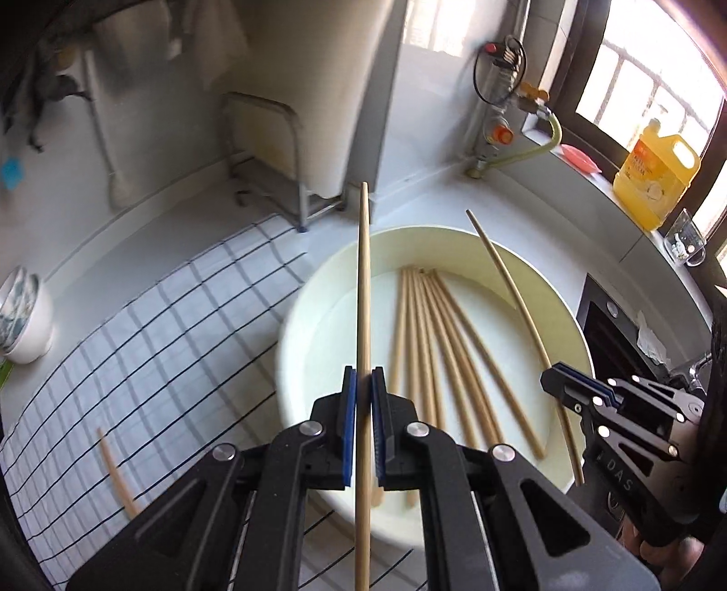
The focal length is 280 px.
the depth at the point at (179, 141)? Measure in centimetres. 30.5 centimetres
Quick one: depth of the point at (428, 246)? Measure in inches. 11.3 inches
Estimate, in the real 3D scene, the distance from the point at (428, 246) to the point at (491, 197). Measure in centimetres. 29.7 centimetres
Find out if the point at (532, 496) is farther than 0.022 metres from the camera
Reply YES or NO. YES
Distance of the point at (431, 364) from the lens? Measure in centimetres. 24.6 centimetres
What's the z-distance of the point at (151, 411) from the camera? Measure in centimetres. 20.7 centimetres
